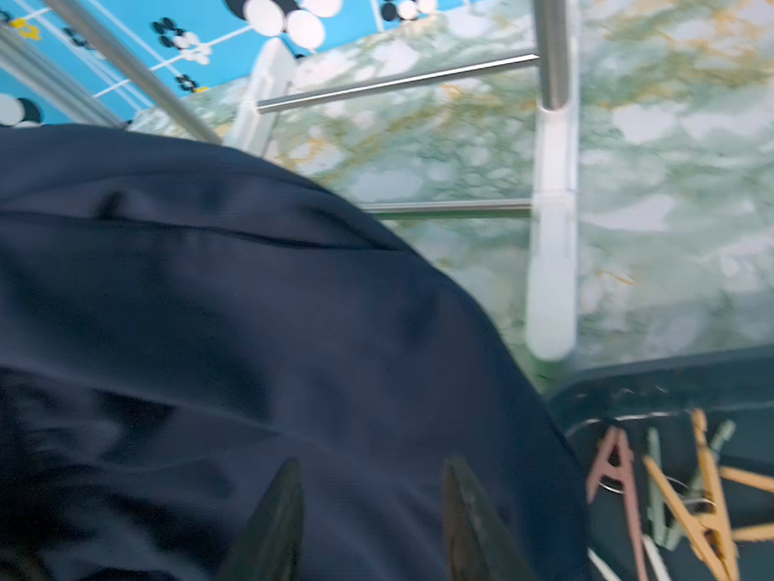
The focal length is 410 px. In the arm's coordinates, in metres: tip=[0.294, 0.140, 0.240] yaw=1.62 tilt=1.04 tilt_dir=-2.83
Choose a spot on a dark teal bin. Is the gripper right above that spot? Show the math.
Dark teal bin: pixel (772, 396)
Going straight down, the gripper lands at: (501, 498)
Offset right in the image ≈ 0.163 m
Offset up in the image ≈ 0.049 m
Image right, in the arm's axes = (cos(yaw), sin(yaw)) = (cos(1.62), sin(1.62)) = (-0.049, 0.999)
Image up, in the arm's axes = (-sin(yaw), cos(yaw)) = (-0.999, -0.049)
Move = offset right · image right + offset up · image up = 0.163 · (-0.049, 0.999) + 0.049 · (-0.999, -0.049) = (-0.057, 0.160) m
New position = tip + move = (0.294, 0.140) + (-0.057, 0.160) = (0.237, 0.300) m
Length of the move = √((-0.057)² + 0.160²) = 0.170 m
Lined up (within 0.02 m)? 0.170 ≥ 0.02, so no
